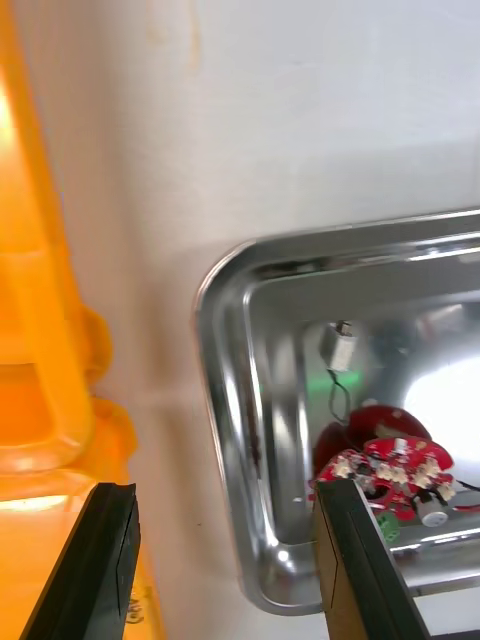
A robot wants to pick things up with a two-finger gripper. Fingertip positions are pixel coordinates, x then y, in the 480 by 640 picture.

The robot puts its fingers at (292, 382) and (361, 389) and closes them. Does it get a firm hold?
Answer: No

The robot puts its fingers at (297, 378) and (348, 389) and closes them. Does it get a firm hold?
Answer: No

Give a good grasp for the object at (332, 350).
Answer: [[310, 338], [364, 349]]

